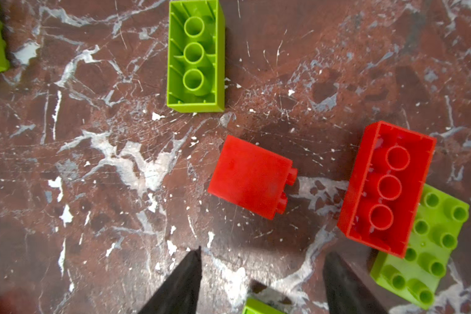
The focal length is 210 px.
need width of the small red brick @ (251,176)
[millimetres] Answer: 39 mm
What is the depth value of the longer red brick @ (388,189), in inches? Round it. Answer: 5 in
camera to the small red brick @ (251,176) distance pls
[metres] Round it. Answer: 0.11 m
